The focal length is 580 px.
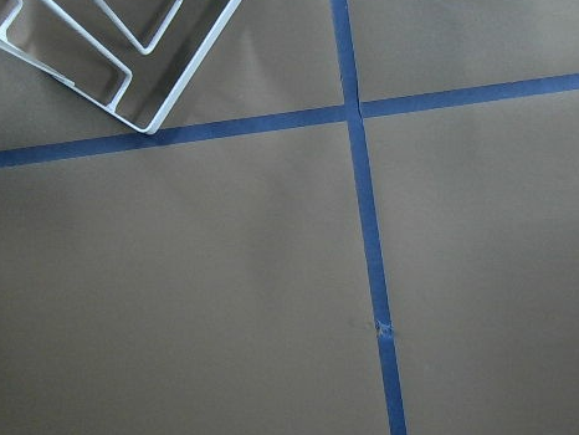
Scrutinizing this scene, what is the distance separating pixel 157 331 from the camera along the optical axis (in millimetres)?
354

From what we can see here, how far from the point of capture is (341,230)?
0.350 meters

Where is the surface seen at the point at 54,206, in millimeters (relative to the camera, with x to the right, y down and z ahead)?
(-141, -6, 355)

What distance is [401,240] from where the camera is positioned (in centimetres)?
34.9

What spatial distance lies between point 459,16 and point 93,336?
294mm

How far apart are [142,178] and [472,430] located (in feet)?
0.827

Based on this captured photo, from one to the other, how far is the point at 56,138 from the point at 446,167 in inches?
9.29

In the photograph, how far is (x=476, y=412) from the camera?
349mm

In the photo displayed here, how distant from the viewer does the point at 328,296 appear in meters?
0.351

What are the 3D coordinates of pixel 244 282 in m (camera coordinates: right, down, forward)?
(-0.027, 0.039, 0.353)

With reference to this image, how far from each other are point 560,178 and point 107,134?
0.908 feet

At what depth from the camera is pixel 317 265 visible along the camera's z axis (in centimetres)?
35.1

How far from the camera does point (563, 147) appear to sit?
13.57 inches

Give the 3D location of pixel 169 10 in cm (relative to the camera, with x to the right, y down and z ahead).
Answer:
(-7.2, -12.4, 34.8)

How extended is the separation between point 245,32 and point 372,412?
0.242 metres

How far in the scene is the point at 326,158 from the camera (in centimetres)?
35.0

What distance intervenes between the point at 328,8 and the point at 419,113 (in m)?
0.085

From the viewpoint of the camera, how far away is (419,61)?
1.138 ft
